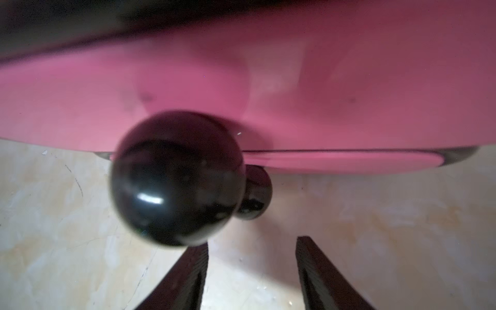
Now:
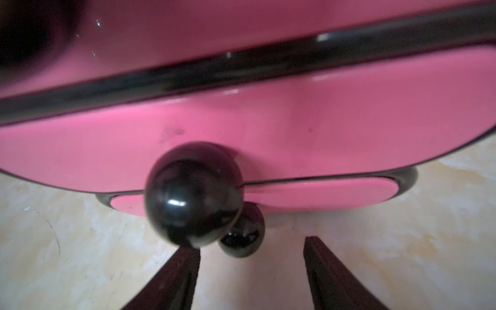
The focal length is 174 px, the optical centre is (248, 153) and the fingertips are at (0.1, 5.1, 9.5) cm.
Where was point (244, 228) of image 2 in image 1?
[250, 193]
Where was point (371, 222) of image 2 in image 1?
[393, 187]
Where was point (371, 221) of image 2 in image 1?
[393, 186]
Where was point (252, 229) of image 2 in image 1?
[258, 194]
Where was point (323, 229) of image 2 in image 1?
[336, 190]
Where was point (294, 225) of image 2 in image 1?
[305, 186]
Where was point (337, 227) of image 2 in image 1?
[353, 190]
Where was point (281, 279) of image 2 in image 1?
[287, 235]
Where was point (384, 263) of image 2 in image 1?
[397, 229]
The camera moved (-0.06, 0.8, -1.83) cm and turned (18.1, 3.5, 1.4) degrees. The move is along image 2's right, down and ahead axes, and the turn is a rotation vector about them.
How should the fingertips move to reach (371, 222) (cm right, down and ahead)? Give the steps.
Same point in image 1: (393, 187)
Lens distortion: small, but non-square pixels can throw off triangulation
Depth by eye ≈ 12.5 cm
Right of the camera ≈ 8.8 cm
Down from the camera ≈ 4.7 cm
From the fingertips = (right, down, depth) - fingertips = (8.8, 4.7, 12.5) - (0.1, 5.1, 9.5) = (8.7, -0.4, 3.0) cm
Between the fingers? no
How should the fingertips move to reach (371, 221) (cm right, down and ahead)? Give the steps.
Same point in image 1: (393, 186)
Lens distortion: small, but non-square pixels can throw off triangulation
Depth by eye ≈ 12.6 cm
Right of the camera ≈ 8.9 cm
Down from the camera ≈ 4.6 cm
From the fingertips = (right, down, depth) - fingertips = (8.9, 4.6, 12.6) - (0.1, 5.1, 9.5) = (8.8, -0.5, 3.1) cm
Between the fingers? no
